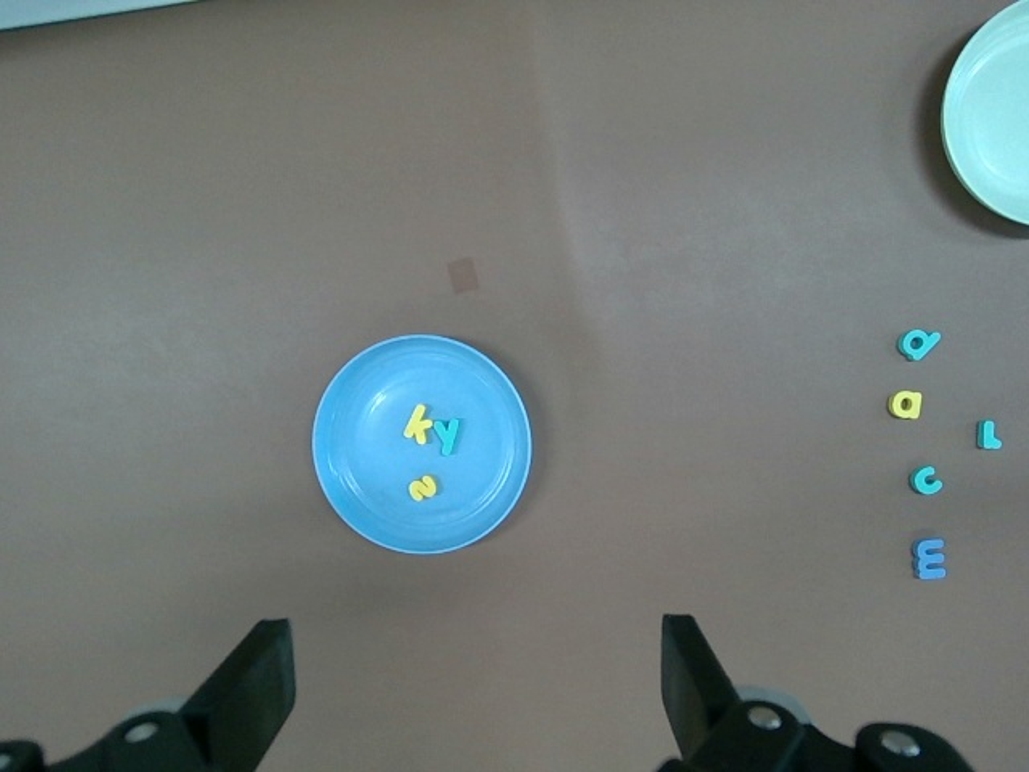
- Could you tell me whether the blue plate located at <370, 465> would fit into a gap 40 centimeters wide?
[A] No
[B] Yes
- [B] Yes
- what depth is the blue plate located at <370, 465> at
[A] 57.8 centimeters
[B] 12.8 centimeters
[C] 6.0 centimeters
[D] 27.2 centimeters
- [A] 57.8 centimeters
